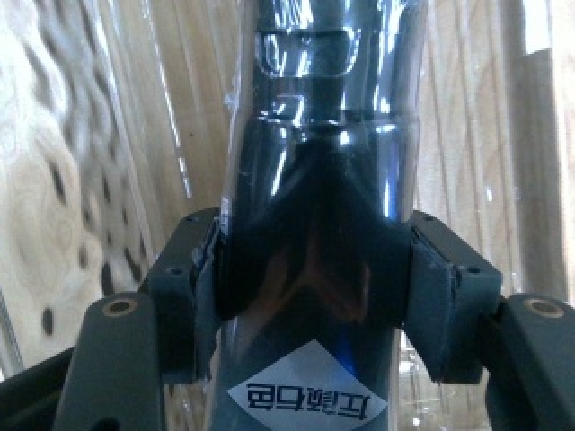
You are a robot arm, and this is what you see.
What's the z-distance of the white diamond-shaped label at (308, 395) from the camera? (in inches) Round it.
3in
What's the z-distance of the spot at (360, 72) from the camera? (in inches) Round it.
3in
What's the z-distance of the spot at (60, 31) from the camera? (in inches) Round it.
4in
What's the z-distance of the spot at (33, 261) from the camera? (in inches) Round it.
3in
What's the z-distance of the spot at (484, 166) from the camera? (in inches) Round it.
5in
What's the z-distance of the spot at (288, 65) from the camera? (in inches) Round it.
3in
